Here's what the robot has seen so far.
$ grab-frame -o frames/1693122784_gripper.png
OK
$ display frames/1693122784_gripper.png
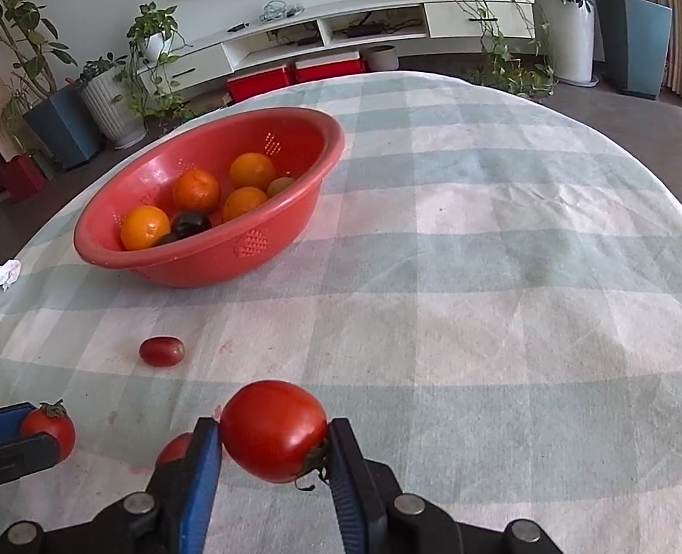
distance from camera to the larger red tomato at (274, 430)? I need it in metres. About 0.105 m
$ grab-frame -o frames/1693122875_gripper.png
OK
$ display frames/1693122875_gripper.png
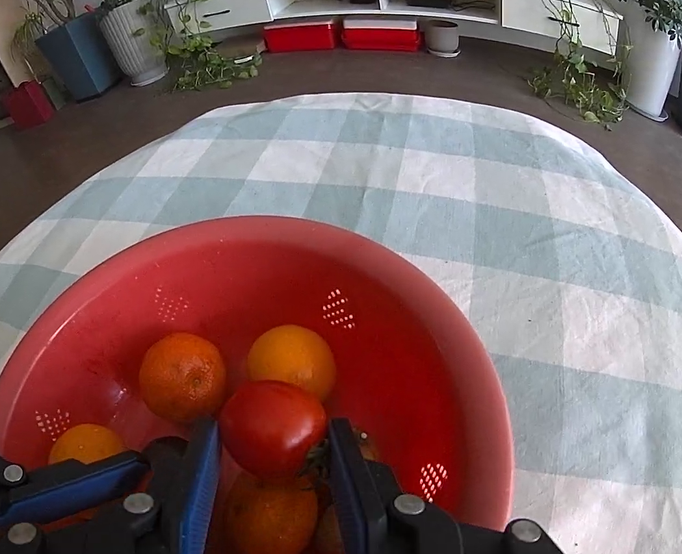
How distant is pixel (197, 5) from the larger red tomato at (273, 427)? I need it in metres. About 2.004 m
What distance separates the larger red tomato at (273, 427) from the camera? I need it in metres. About 0.107 m
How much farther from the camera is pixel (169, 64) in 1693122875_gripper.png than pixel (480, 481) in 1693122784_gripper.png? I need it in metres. 1.705 m
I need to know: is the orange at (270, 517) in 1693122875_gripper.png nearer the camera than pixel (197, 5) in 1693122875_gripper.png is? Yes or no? Yes
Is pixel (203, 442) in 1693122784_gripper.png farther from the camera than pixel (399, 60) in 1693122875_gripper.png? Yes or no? No
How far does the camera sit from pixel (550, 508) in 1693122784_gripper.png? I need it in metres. About 0.121 m
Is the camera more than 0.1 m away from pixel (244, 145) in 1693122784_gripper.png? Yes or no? Yes
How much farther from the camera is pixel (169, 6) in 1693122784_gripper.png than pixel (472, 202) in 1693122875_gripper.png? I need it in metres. 1.507 m
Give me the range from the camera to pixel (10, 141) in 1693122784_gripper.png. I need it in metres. About 2.113 m
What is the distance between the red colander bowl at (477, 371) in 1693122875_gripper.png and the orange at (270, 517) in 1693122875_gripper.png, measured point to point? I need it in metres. About 0.081 m
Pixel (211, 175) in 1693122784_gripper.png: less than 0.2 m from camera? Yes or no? No
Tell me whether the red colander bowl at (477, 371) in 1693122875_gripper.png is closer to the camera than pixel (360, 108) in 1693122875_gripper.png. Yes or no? Yes
